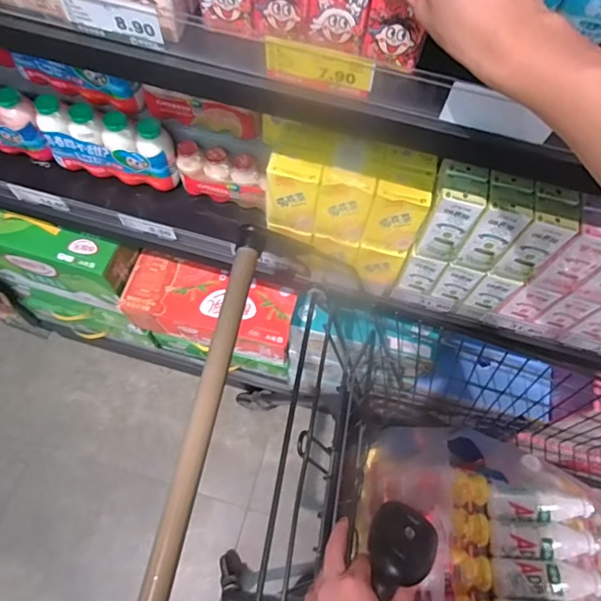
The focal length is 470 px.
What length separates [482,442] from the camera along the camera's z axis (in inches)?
30.84

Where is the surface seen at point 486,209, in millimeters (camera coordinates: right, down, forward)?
(204, -100, 511)

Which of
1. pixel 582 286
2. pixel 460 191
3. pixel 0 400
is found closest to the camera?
pixel 460 191

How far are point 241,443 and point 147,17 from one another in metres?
1.117

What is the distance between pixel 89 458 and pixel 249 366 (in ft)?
1.623

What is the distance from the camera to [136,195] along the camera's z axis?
77.9cm

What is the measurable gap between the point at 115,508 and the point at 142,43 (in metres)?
1.143

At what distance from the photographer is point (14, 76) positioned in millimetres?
727

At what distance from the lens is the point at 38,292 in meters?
1.096

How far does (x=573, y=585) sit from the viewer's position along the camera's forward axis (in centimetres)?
65.1

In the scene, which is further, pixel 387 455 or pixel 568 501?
pixel 387 455

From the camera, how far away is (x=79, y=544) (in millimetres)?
1134

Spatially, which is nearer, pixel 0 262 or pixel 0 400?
pixel 0 262

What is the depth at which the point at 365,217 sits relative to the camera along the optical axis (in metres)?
0.585

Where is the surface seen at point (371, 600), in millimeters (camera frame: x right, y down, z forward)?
(61, 257, 400)

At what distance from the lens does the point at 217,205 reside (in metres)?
0.782

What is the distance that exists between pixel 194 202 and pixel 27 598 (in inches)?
40.45

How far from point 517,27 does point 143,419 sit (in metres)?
1.269

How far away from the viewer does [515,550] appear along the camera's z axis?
26.59 inches

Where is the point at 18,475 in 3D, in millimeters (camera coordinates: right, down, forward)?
(-714, 444, 1182)

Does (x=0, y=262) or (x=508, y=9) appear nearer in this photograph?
(x=508, y=9)

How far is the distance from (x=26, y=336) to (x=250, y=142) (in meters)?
1.025

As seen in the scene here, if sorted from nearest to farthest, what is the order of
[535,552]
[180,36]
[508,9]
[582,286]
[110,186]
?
[508,9], [180,36], [582,286], [535,552], [110,186]
